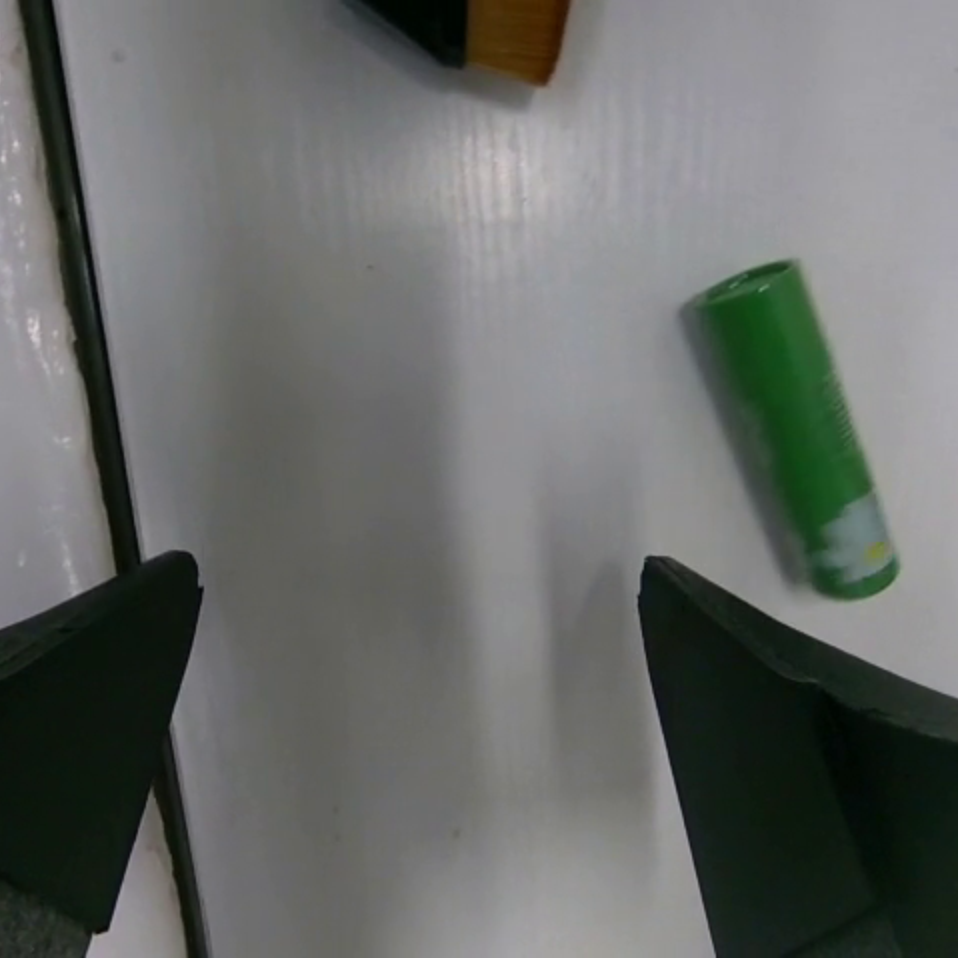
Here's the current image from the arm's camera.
Input: Which half of the frame is the better place to drop a tool that must not touch the green tube, right or left?
Output: left
Input: From the camera's view, which way should the gripper move to reach the green tube: right or left?
Output: right
